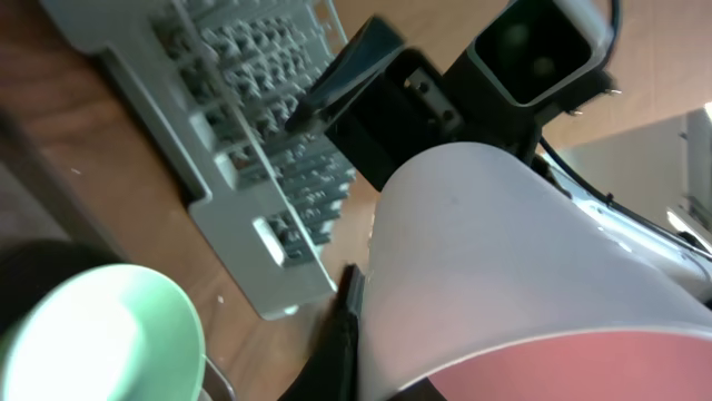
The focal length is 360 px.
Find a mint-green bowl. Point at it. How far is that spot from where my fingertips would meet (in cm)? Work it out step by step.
Where the fingertips would meet: pixel (355, 329), depth ≈ 9.5 cm
Mint-green bowl: pixel (107, 341), depth ≈ 25.0 cm
Forward = object depth - fingertip depth = 25.0 - 9.5 = 15.5 cm
Right of the fingertips ≈ -17.5 cm
Down from the fingertips ≈ 6.4 cm
Total distance = √(forward² + right² + down²) = √(15.5² + (-17.5)² + 6.4²) = 24.2 cm
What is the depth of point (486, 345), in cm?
4.8
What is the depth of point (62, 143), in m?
0.263
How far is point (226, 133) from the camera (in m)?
0.321
